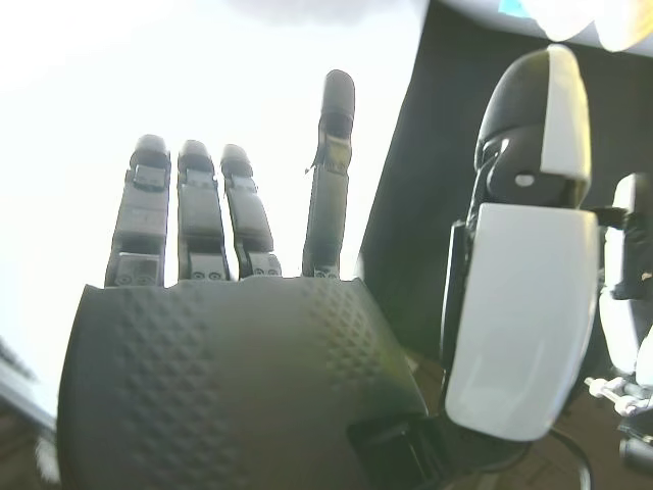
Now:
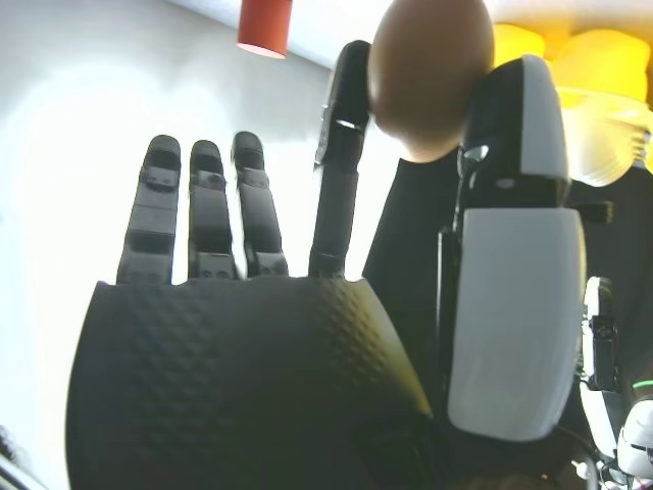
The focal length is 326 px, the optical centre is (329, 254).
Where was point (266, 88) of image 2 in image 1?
out of view
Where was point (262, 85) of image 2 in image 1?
out of view
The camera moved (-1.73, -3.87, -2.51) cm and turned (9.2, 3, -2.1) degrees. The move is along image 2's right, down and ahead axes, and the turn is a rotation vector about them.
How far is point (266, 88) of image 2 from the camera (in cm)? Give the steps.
In image 1: out of view, so can't triangulate
Depth by eye: about 34.5 cm
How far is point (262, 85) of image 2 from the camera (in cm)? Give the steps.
In image 1: out of view, so can't triangulate
Depth by eye: about 34.1 cm
